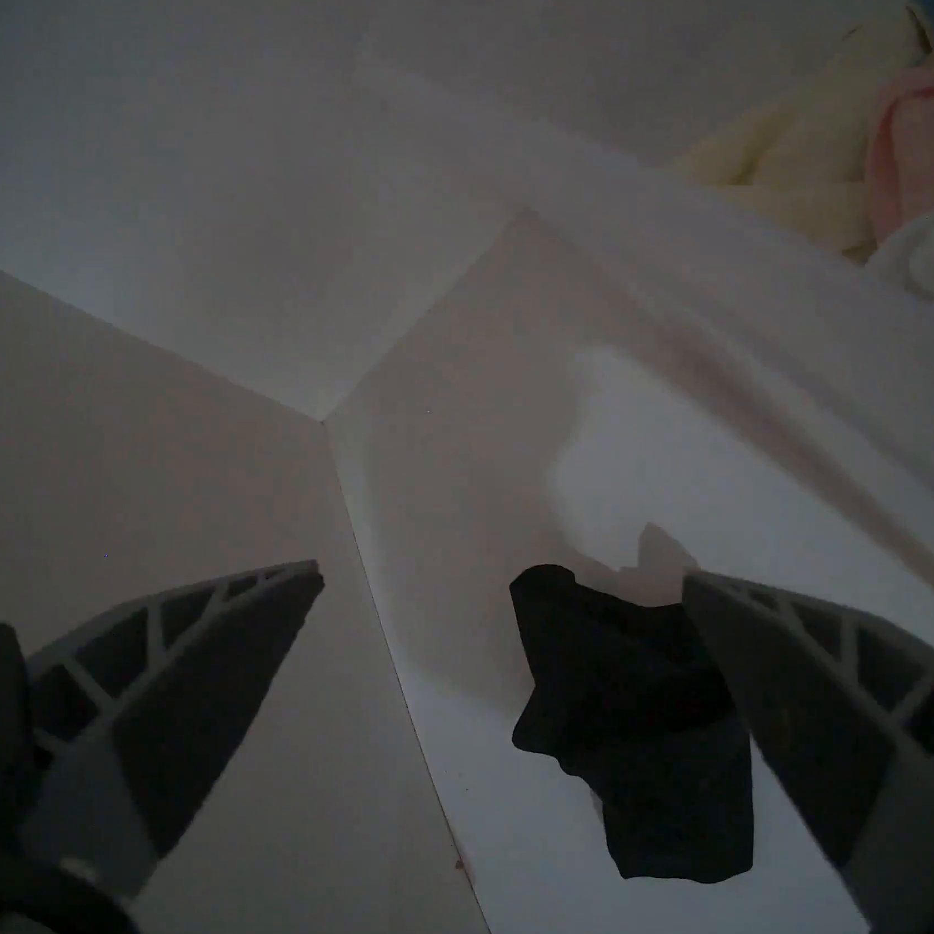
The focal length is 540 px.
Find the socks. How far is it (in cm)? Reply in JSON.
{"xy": [633, 720], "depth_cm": 23.2}
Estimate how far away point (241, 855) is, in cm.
20.5
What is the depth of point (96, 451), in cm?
29.3
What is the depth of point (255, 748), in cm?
25.1
